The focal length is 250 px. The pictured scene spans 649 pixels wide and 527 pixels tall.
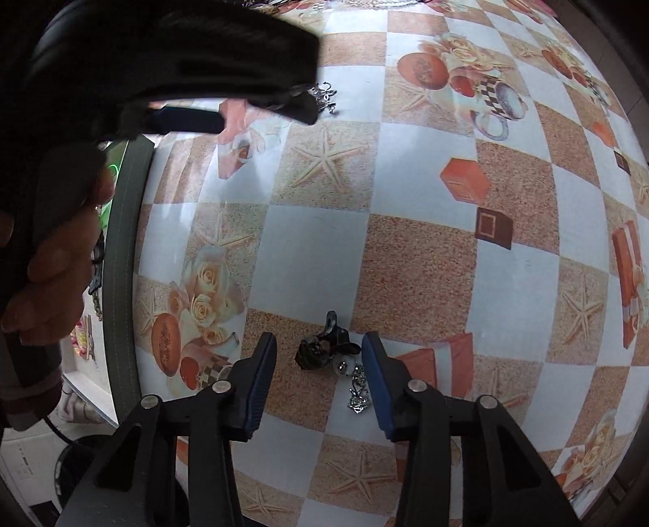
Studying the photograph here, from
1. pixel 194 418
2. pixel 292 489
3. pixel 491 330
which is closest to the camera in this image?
pixel 194 418

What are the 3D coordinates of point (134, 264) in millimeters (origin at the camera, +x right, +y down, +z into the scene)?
(-174, -12, 189)

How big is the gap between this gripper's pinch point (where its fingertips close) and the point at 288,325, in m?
0.025

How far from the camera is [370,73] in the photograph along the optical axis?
143 millimetres

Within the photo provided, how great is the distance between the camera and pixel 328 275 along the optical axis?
139mm

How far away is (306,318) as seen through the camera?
5.55 inches

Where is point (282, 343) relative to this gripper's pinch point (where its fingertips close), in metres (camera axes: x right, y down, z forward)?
(-0.022, 0.003, 0.014)

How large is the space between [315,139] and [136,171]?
179mm

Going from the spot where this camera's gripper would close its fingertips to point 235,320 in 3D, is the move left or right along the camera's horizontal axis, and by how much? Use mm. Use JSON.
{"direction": "left", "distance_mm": 54}

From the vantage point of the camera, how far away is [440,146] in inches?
4.98

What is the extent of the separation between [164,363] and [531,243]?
27.9cm

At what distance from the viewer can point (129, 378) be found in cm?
16.9

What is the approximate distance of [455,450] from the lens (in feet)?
0.355

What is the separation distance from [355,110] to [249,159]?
8.4 cm

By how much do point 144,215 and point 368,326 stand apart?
21.8cm

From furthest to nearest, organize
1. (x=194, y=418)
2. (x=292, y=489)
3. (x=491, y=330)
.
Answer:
1. (x=292, y=489)
2. (x=491, y=330)
3. (x=194, y=418)

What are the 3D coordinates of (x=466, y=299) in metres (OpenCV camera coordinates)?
(0.080, 0.012, 0.118)

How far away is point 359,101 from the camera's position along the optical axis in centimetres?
14.3

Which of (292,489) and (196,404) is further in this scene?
(292,489)

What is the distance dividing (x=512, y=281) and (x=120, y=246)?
29.7 centimetres

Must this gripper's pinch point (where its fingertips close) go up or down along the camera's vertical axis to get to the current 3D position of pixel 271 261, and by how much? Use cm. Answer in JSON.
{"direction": "up", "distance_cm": 4.6}

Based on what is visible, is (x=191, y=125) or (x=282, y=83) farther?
(x=191, y=125)

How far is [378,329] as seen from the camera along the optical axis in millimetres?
130

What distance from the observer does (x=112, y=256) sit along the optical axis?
163 millimetres

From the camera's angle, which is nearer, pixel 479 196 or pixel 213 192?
pixel 479 196

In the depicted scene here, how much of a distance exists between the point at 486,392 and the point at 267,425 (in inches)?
5.46

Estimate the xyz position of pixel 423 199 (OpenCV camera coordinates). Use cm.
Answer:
(6.0, -4.4, 12.8)
